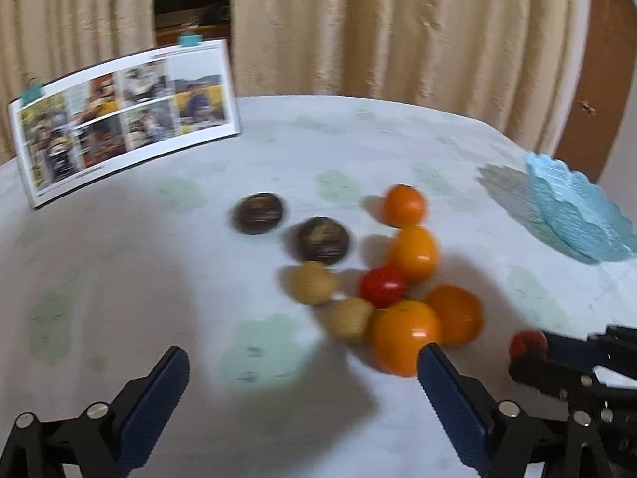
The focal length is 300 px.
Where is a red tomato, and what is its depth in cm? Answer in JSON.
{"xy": [382, 286], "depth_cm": 16.8}
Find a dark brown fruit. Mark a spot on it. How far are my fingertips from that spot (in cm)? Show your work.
Where the fingertips would meet: at (302, 341), depth ≈ 13.1 cm
Dark brown fruit: at (323, 238), depth ≈ 19.5 cm
Ahead = object depth - fingertip depth = 19.5 - 13.1 = 6.4 cm
Right of the fingertips ≈ 1.4 cm
Down from the fingertips ≈ -5.1 cm
Straight-line distance = √(ahead² + right² + down²) = √(6.4² + 1.4² + (-5.1)²) = 8.3 cm
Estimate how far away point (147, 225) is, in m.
0.23
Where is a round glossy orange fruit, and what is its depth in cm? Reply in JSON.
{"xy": [403, 328], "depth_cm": 13.1}
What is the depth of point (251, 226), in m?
0.21
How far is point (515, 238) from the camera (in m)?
0.25
